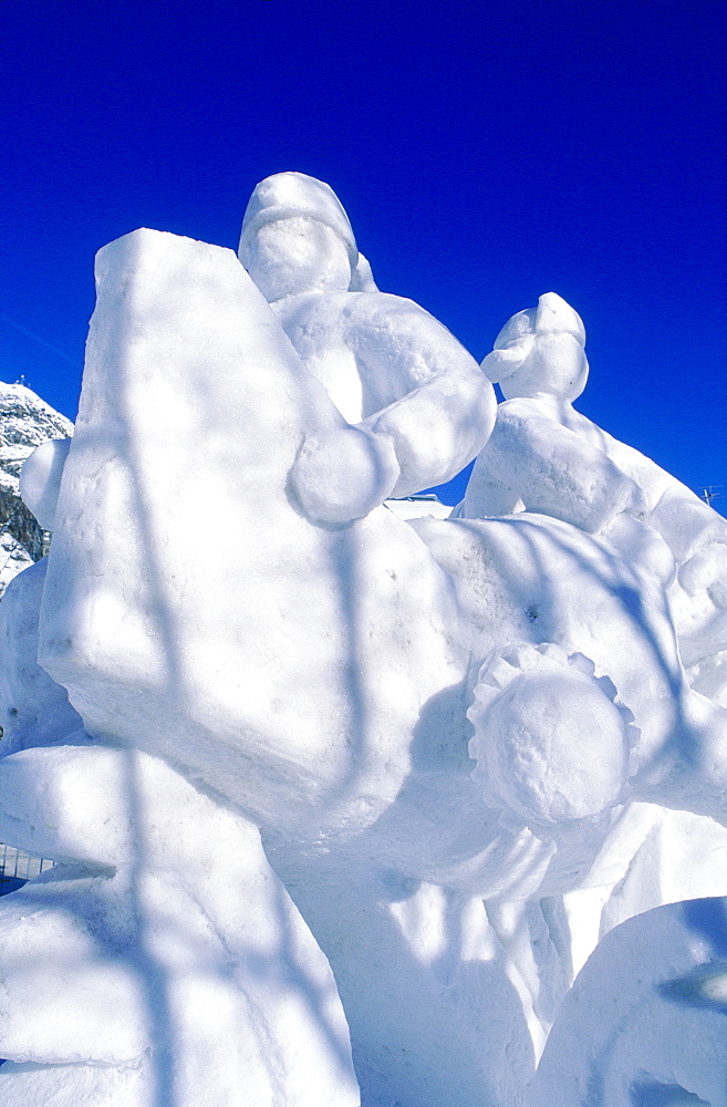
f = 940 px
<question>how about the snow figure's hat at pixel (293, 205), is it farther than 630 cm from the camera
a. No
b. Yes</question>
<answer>a</answer>
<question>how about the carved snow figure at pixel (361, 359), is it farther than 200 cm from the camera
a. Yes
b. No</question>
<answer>a</answer>
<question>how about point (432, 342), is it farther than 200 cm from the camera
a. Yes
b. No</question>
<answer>a</answer>
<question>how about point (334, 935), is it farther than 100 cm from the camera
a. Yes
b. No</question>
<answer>a</answer>
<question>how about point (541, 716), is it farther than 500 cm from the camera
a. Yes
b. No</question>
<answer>b</answer>
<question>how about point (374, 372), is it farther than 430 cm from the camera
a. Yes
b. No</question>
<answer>b</answer>
